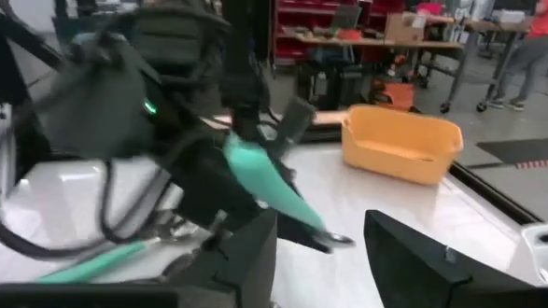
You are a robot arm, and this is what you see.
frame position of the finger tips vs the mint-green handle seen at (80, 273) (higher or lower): Higher.
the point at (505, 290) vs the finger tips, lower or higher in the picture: Lower.
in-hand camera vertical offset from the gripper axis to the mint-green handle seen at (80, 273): Down by 6in.
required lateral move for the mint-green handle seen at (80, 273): Left.
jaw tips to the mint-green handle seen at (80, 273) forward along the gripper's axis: 6in.
